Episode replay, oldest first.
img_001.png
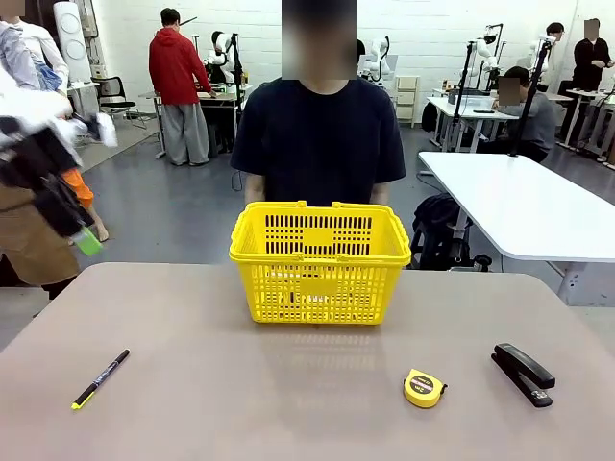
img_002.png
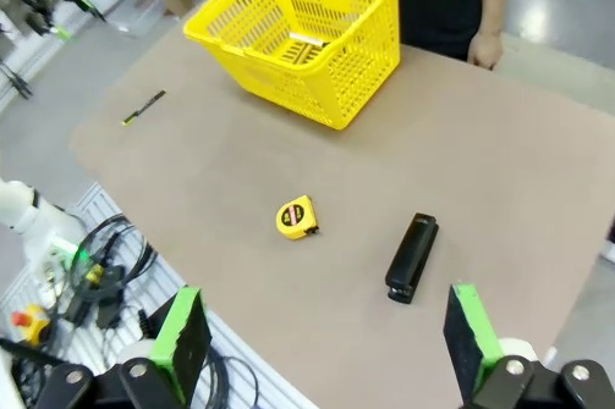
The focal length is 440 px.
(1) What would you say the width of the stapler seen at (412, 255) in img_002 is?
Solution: around 4.2 centimetres
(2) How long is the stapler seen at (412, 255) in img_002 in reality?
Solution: around 12.1 centimetres
